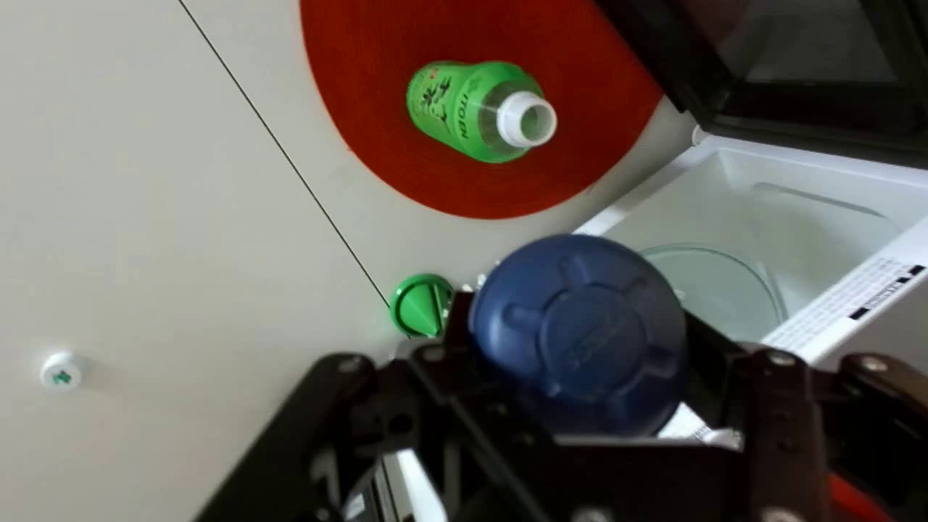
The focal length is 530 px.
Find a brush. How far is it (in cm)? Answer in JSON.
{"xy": [580, 330], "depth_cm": 12.8}
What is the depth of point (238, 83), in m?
0.429
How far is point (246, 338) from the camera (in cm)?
50.2
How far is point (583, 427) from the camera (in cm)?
12.6
